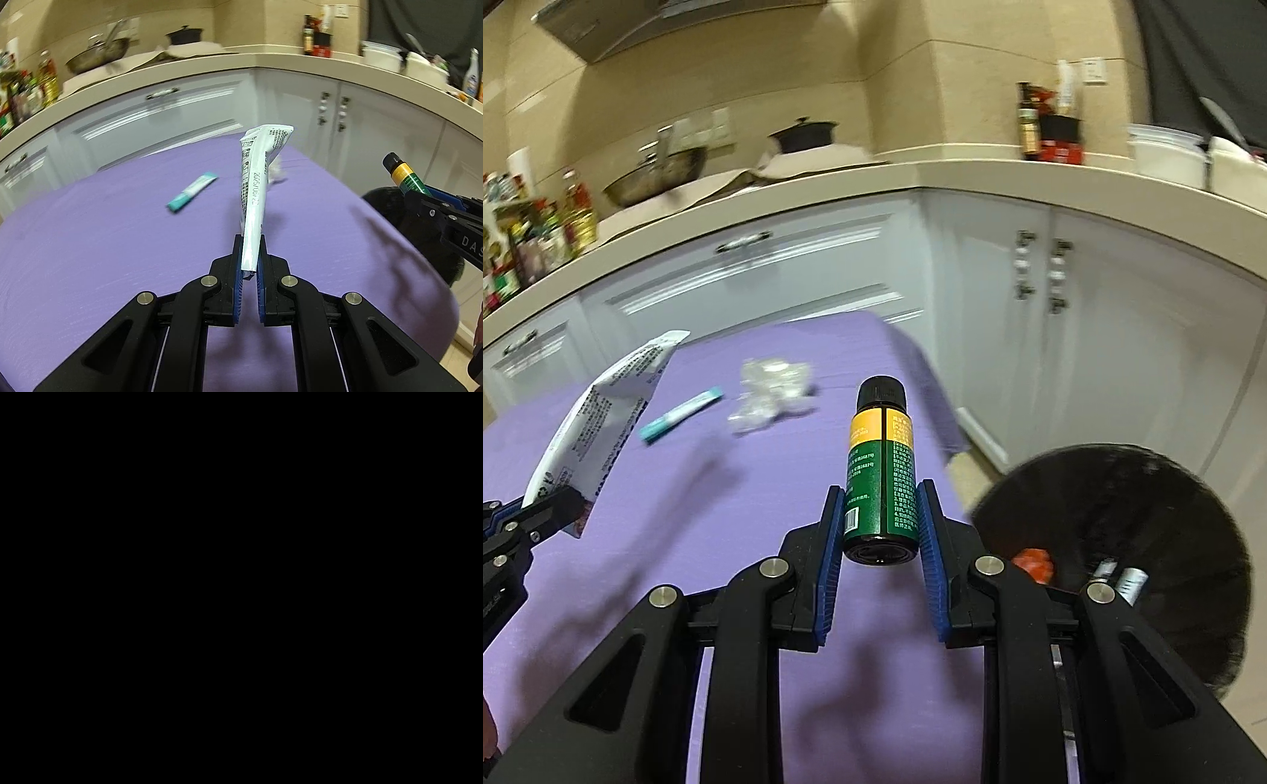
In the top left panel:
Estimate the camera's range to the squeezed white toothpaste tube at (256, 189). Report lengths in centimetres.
12.0 cm
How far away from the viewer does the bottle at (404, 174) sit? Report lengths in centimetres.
15.2 cm
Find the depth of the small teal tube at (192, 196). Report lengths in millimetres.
274 mm
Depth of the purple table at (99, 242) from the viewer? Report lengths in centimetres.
22.4 cm
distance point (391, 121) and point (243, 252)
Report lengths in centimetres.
58.0 cm
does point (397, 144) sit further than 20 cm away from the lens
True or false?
true
